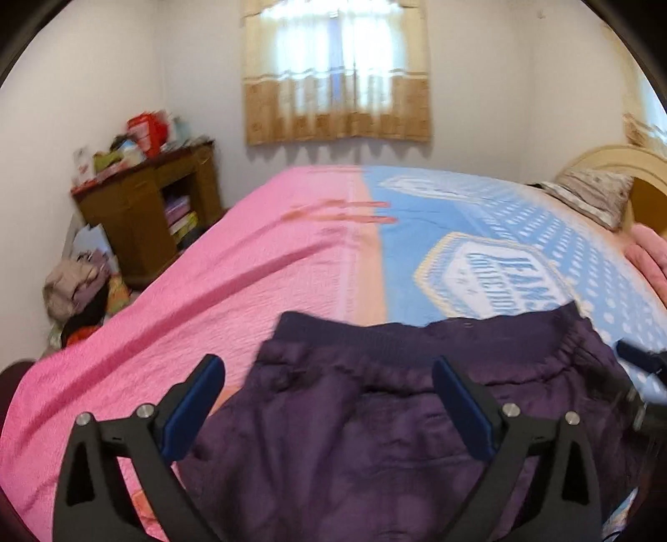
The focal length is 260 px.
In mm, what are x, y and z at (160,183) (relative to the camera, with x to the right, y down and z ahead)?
(-1006, -614, 1238)

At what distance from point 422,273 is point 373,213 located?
0.252 meters

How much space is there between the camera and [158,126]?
136.2 cm

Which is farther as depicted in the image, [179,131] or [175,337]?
[179,131]

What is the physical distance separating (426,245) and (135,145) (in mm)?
1867

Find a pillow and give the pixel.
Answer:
(596, 196)

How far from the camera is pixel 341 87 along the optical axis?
1.434 m

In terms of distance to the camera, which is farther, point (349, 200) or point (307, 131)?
point (307, 131)

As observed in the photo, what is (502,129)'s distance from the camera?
4.638 ft

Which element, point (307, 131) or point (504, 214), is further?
point (307, 131)

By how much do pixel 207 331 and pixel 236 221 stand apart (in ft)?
1.150

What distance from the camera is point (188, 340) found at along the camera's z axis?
261 millimetres

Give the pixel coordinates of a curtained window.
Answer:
(337, 71)

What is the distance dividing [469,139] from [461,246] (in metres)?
1.775

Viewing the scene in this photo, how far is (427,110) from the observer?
4.756ft

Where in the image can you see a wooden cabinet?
[146,208]

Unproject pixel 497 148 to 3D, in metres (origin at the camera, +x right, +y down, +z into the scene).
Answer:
(1.419, -1.113, 1.514)

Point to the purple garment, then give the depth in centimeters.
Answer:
(395, 417), 16.9 centimeters

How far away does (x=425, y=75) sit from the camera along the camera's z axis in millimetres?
1290

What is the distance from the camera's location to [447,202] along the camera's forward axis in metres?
0.649

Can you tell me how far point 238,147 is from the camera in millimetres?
1795

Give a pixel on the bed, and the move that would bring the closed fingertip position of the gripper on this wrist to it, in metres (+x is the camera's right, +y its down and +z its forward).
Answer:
(166, 299), offset (-0.228, -0.012, 0.185)
